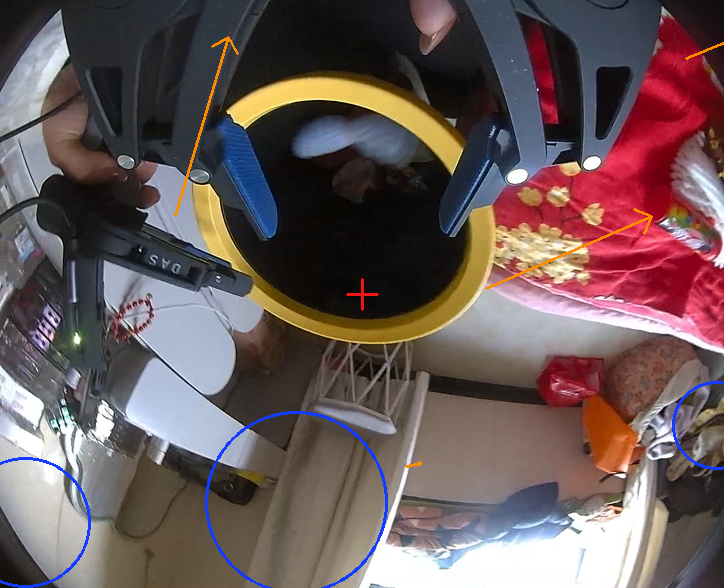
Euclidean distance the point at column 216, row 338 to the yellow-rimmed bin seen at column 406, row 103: 62.6 centimeters
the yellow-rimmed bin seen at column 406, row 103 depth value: 12.3 centimeters
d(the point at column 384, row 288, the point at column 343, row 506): 103.6 centimeters
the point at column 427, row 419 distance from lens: 123.7 centimeters
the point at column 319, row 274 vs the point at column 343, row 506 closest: the point at column 319, row 274
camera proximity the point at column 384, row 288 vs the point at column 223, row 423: the point at column 384, row 288
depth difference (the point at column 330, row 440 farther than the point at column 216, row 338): 51.9 centimeters
